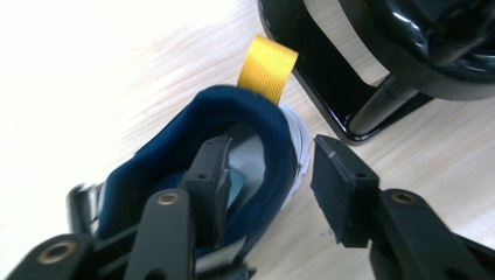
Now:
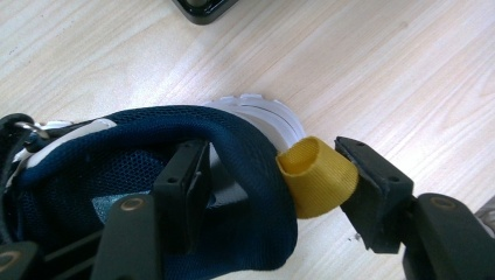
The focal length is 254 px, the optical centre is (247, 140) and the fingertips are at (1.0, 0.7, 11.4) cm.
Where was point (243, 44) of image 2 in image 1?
[387, 166]
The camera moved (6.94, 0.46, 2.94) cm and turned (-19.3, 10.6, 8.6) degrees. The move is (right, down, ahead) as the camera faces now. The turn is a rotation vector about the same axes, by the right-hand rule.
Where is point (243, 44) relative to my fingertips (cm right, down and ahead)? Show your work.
Same point in image 1: (387, 166)
Lens distortion: small
Corrected for the turn = (387, 166) rotated by (19.3, -10.6, -8.6) degrees = (330, 63)
Parallax in x = 330 - 243 = 87 px
Pixels from centre = 330 - 247 = 83 px
Depth = (focal length * move right - pixels from centre * move ahead) / parallax = (254 * 6.94 - 83 * 2.94) / 87 = (1762.76 - 244.02) / 87 = 1518.74 / 87 = 17.5 cm
Right of the camera = (x - centre x) * depth / focal length = (243 - 247) * 17.5 / 254 = -0.3 cm
Down from the camera = (y - centre y) * depth / focal length = (44 - 140) * 17.5 / 254 = -6.6 cm
Offset = (right, down, depth) - fingertips = (-0.3, -6.6, 17.5) - (1.0, 0.7, 11.4) = (-1.3, -7.3, 6.1) cm
Is that point where the fingertips would close? no
